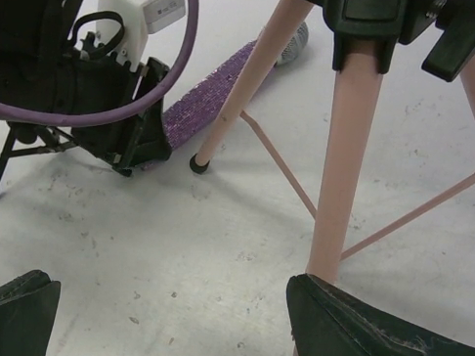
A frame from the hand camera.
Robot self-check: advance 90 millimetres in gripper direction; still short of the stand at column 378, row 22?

no

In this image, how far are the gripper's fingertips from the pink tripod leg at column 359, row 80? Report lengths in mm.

The fingertips are 91 millimetres from the pink tripod leg at column 359, row 80.

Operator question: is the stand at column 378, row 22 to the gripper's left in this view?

no

